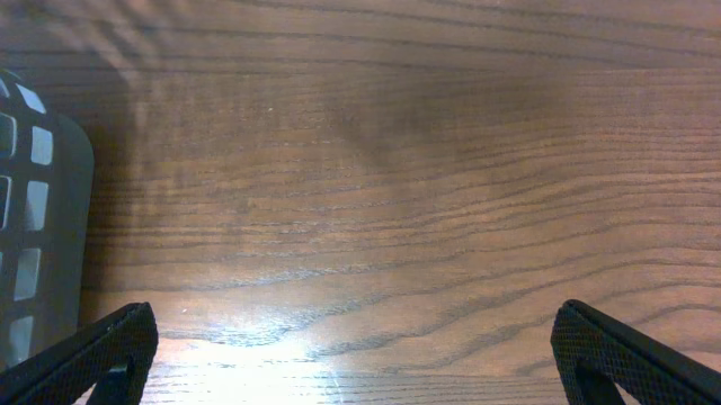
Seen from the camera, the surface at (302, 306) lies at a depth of 23.1 centimeters.
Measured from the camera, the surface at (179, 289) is 23.7 centimeters away.
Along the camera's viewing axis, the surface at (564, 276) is 22.2 centimeters out.
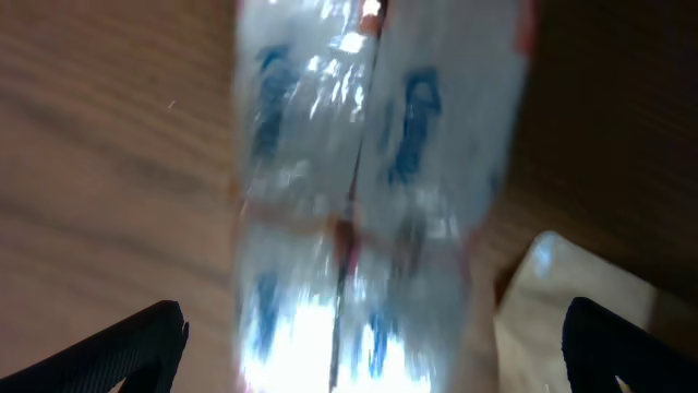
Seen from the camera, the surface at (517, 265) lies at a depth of 14.9 centimeters.
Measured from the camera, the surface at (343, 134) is 14.0 centimeters away.
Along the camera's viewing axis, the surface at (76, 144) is 15.6 centimeters out.
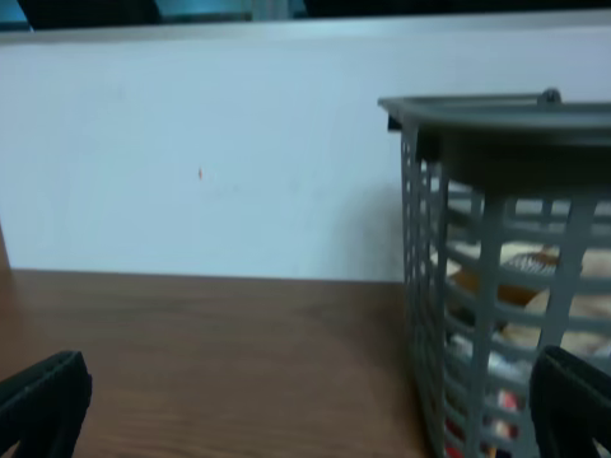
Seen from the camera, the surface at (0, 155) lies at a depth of 63.0 centimeters.
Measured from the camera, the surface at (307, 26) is 54.3 centimeters away.
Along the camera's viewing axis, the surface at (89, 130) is 60.7 centimeters out.
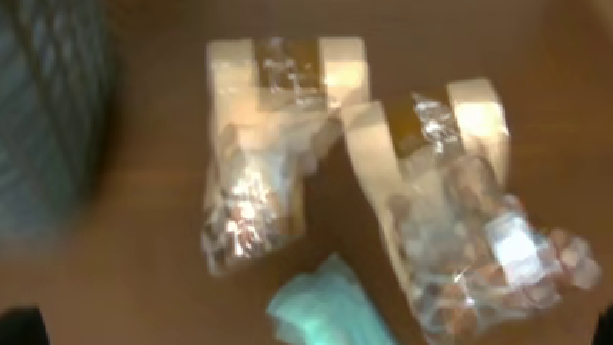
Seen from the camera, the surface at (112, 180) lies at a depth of 45.2 centimeters.
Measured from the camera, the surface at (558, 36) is 60.9 centimeters away.
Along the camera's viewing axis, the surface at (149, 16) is 56.2 centimeters out.
